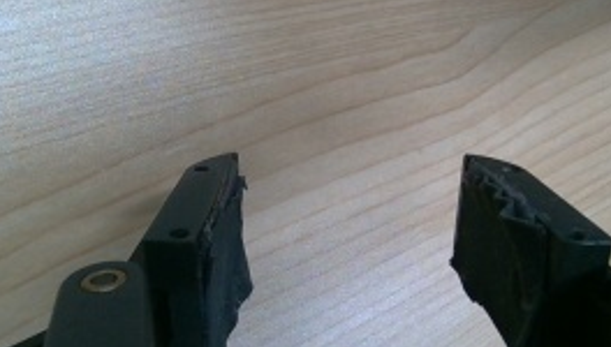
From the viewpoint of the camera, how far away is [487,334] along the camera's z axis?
16.8 centimetres

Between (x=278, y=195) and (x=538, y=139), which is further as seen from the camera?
(x=538, y=139)

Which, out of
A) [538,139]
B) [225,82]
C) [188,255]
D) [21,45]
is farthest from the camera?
[538,139]

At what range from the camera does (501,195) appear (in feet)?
0.284

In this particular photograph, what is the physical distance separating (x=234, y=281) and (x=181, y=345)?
20mm

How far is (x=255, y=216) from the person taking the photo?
5.09 inches

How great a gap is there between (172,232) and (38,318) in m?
0.054

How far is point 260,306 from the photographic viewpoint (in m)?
0.131

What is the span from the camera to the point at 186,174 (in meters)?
0.097

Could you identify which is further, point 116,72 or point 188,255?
point 116,72

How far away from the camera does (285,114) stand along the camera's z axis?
5.20 inches

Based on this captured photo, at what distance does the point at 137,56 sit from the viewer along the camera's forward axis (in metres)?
0.115

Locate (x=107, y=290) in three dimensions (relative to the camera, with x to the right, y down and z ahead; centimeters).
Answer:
(-2.7, 1.6, 6.7)

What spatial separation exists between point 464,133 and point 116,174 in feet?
0.343

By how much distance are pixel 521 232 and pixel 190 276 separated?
51 mm

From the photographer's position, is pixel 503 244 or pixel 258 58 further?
pixel 258 58

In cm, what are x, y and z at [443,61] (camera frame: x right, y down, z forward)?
(4.2, -3.4, 15.5)

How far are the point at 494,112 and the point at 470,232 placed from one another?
0.080 m

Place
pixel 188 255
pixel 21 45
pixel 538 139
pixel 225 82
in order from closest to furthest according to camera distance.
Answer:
1. pixel 188 255
2. pixel 21 45
3. pixel 225 82
4. pixel 538 139

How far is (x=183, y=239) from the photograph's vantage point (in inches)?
2.85

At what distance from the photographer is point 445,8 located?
154mm

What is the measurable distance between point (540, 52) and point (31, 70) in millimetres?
156

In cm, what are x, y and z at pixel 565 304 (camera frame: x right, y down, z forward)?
(3.8, 1.9, 7.3)
